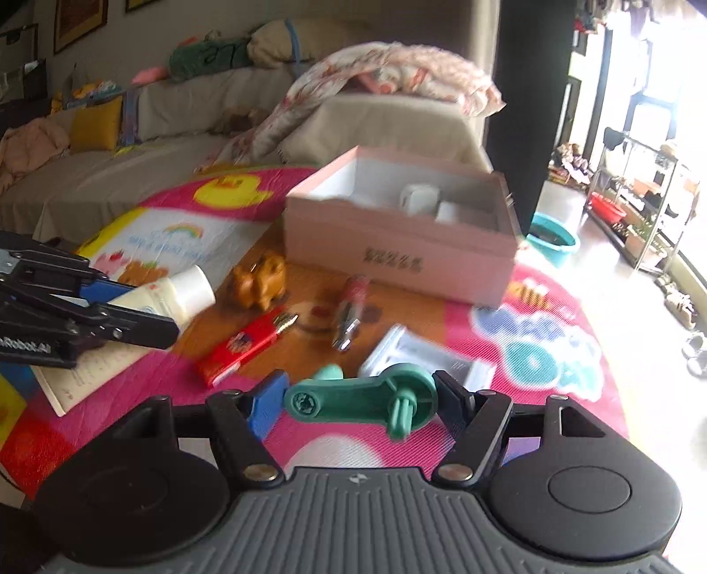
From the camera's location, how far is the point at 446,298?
0.921 feet

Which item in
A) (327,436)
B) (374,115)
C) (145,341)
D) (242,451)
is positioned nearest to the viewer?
(242,451)

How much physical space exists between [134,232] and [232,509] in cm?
40.6

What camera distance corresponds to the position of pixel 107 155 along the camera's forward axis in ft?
3.27

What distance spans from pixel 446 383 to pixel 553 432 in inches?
2.18

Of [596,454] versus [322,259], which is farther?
[322,259]

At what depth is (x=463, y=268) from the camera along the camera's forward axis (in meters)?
0.26

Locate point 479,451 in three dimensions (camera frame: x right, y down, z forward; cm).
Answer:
(2.6, 3.3, 6.2)

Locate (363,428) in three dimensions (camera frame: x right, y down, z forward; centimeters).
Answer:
(0.3, 7.5, 18.3)

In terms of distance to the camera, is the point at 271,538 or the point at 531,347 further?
the point at 531,347

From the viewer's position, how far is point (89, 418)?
0.16 metres

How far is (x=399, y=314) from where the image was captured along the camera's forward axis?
0.26 m

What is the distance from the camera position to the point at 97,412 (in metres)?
0.16

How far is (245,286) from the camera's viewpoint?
9.40 inches

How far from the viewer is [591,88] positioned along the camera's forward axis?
2279 mm

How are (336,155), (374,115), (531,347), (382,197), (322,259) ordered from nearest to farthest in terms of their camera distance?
(531,347) → (322,259) → (382,197) → (374,115) → (336,155)

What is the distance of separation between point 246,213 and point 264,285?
19.3 cm

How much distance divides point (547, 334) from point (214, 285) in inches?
11.71

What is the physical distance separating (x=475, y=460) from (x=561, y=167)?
3.55 m

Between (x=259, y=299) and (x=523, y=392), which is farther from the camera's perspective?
(x=259, y=299)

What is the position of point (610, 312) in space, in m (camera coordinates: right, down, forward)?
(1.163, 0.064, 1.190)

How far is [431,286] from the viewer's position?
27.6cm

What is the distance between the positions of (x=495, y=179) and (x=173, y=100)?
1372mm
